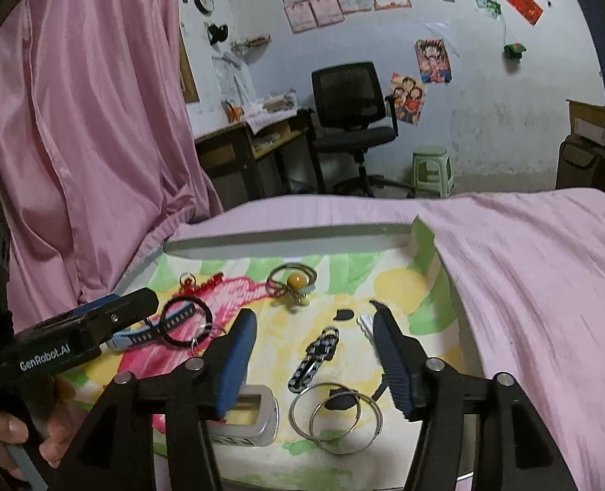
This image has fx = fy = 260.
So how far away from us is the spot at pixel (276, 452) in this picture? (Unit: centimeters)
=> Approximately 11.3 centimeters.
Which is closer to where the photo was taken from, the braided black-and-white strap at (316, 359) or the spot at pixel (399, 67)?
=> The braided black-and-white strap at (316, 359).
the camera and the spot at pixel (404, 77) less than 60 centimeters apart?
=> No.
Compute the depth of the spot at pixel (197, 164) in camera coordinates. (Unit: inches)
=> Approximately 33.8 inches.
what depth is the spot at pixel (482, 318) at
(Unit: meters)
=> Approximately 0.164 meters.
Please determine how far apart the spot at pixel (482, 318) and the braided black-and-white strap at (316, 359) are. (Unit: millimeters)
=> Approximately 137 millimeters.
